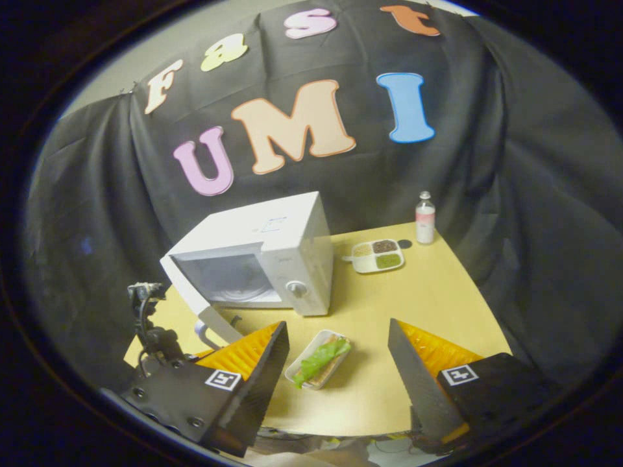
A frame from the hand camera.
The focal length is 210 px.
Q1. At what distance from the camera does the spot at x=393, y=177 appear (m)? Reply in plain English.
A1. About 0.677 metres from the camera.

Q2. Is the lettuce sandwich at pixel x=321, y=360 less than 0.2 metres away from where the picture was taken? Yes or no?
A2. no

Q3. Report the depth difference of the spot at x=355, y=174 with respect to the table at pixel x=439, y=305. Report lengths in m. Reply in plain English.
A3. by 0.285 metres

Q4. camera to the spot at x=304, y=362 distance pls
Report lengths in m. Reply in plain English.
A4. About 0.263 metres from the camera.

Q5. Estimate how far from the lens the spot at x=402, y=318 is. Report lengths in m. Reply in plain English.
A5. Close to 0.412 metres.

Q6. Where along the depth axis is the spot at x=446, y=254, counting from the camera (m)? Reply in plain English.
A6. About 0.549 metres from the camera.

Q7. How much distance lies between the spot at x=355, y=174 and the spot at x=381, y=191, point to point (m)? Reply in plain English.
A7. Best guess: 0.120 metres.

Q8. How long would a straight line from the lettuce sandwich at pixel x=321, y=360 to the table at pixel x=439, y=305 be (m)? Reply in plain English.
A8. Roughly 0.324 metres.

